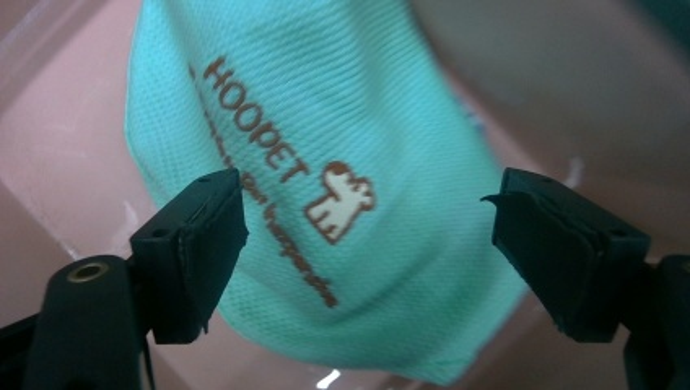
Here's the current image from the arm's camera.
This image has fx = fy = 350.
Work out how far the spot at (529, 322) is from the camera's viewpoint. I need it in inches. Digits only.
5.7
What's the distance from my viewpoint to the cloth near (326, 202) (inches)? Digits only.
4.5
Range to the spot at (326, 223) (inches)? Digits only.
4.5
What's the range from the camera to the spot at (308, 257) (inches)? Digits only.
4.6
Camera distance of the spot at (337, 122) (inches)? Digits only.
4.5
